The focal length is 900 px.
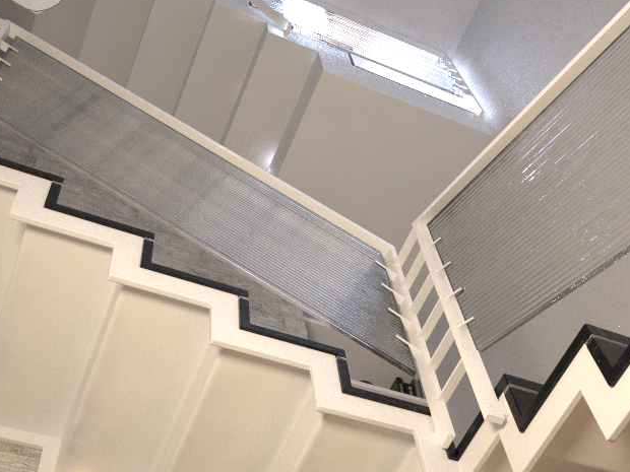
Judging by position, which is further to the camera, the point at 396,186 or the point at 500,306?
the point at 396,186

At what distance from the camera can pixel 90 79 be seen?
11.5 feet

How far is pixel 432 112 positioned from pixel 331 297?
93.2 inches

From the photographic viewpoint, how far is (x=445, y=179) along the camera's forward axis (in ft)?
16.8

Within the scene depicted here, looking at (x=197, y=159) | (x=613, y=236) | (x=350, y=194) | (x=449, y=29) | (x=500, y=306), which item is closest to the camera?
(x=613, y=236)

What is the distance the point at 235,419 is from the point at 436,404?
1.97 ft

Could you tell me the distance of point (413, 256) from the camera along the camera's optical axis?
5.35 metres

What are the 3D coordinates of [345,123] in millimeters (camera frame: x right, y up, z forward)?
(170, 606, 4890)

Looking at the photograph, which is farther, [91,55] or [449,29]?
[449,29]

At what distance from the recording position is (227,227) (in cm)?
289

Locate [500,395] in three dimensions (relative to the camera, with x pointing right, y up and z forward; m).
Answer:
(0.48, -0.41, 2.29)

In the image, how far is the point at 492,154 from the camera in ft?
8.78

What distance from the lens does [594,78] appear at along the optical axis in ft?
7.31

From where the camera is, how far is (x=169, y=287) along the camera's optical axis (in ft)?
8.41

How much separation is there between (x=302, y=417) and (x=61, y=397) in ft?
2.83

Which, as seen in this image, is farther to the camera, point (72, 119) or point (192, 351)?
point (72, 119)

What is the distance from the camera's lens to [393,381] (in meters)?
4.97

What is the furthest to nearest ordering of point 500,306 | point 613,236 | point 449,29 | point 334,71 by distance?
point 449,29, point 334,71, point 500,306, point 613,236

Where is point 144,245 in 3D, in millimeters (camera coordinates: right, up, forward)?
(-498, -28, 2686)

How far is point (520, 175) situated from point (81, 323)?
4.63 feet

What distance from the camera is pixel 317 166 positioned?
197 inches

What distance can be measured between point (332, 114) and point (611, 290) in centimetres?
194

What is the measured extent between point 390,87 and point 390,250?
195 cm
